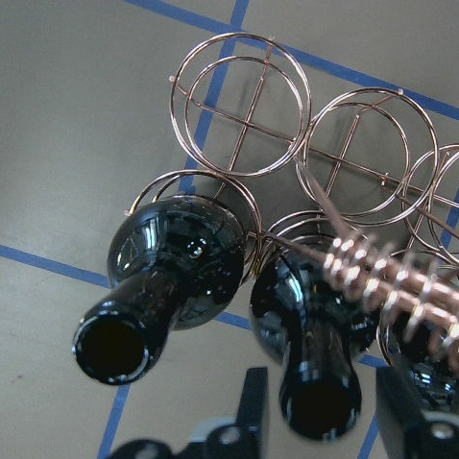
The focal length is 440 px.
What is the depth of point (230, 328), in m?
0.408
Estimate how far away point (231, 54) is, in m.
0.374
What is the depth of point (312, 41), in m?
0.375
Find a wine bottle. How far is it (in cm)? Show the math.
Location: (176, 252)
Edges: (107, 271), (216, 314)
Size in pixels = √((216 - 107)² + (314 - 271)²) = 117 px
Physical size ≈ 6.1 cm
Depth = focal length × physical size / size in pixels = 440 × 6.1 / 117 = 22.9 cm
